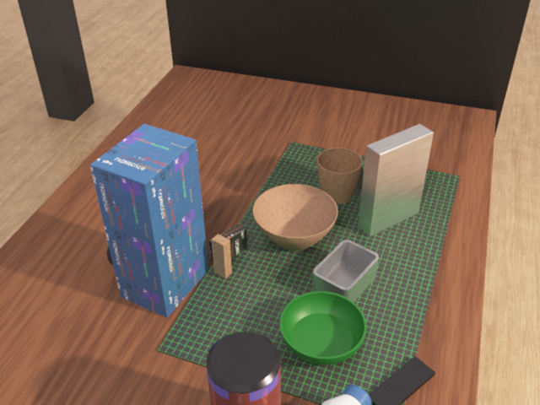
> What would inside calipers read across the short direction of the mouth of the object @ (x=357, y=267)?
0.046 m
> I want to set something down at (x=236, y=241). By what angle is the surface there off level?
90 degrees
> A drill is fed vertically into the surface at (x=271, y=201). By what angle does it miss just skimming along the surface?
26 degrees
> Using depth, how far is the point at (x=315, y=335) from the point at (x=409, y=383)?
0.115 m
